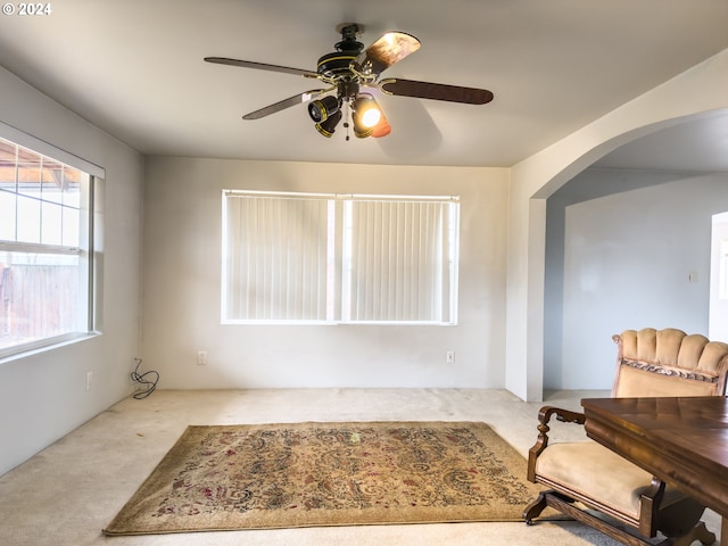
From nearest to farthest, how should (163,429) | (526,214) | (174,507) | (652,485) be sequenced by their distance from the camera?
(652,485) < (174,507) < (163,429) < (526,214)

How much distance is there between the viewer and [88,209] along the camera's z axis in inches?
132

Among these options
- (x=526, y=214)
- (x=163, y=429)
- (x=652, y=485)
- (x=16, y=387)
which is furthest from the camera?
(x=526, y=214)

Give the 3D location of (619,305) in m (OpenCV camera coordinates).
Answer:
(2.83, 0.36, 4.48)

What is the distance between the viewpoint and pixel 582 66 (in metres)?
2.18

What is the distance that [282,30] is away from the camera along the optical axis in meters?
1.88

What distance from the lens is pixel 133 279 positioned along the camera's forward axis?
157 inches

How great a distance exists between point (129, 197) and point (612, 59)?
3.98 m

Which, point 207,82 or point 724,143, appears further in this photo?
point 724,143

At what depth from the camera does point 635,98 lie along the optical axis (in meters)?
2.55

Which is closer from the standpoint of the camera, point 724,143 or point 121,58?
point 121,58

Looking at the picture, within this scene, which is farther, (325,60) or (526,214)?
(526,214)

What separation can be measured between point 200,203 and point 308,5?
2920 mm

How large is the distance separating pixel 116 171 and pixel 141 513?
114 inches

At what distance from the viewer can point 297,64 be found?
222 cm

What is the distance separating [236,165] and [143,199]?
0.99 meters

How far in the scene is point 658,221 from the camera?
4.48m

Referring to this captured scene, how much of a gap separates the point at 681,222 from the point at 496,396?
9.41 ft

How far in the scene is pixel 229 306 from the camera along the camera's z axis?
4.26m

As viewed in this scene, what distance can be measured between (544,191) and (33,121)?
4.03m

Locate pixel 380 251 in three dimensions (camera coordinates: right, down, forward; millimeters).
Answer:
(176, -225, 4312)

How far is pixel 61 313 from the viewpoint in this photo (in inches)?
122

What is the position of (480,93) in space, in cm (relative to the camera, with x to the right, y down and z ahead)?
(53, -81, 182)
